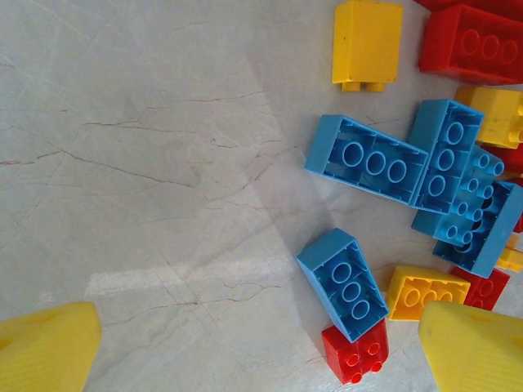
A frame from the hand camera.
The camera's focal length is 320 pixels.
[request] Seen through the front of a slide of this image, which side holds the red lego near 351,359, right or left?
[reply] right
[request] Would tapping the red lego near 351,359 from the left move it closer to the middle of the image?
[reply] no
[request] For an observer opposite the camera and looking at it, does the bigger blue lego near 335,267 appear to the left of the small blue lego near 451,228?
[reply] no
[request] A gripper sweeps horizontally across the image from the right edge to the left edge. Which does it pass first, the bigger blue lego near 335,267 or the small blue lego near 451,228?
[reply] the small blue lego
